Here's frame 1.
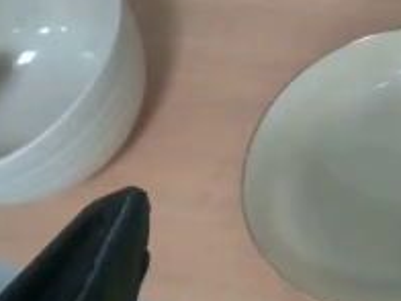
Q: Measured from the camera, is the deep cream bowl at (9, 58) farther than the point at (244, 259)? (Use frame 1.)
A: yep
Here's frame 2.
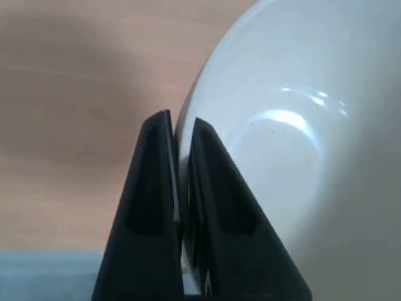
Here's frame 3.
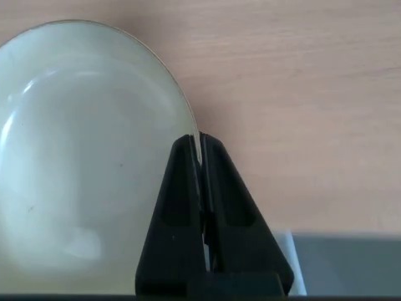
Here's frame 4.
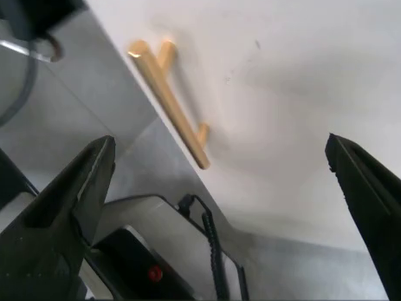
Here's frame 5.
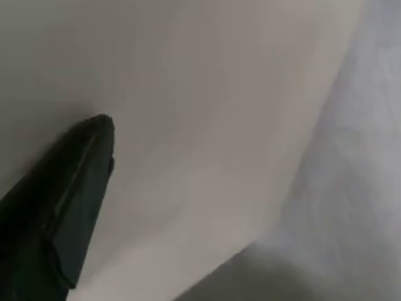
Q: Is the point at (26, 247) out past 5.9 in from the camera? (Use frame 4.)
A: nope
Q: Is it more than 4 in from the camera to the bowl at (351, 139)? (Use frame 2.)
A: yep
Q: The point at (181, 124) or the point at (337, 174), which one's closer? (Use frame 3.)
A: point at (181, 124)
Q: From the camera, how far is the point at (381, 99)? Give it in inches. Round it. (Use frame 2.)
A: 7
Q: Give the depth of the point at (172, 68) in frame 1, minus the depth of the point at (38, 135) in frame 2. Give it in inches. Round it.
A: 6
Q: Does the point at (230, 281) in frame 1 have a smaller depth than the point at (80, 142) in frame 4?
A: yep
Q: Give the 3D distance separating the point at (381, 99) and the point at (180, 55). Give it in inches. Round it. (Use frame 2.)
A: 8
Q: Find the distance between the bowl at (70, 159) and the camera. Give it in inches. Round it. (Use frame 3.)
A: 6
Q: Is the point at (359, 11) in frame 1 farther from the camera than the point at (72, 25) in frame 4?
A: nope
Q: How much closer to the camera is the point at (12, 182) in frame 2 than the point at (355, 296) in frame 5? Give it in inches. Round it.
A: 17
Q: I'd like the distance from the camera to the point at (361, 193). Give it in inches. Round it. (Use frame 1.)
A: 11
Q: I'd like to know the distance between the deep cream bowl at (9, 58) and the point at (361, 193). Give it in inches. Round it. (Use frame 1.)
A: 9
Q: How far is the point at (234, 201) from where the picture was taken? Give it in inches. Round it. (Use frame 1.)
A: 13
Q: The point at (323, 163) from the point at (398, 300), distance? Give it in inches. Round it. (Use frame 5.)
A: 9
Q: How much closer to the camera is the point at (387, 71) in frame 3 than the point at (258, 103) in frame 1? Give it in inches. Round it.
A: 6
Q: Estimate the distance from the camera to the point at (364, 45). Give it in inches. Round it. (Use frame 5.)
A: 25
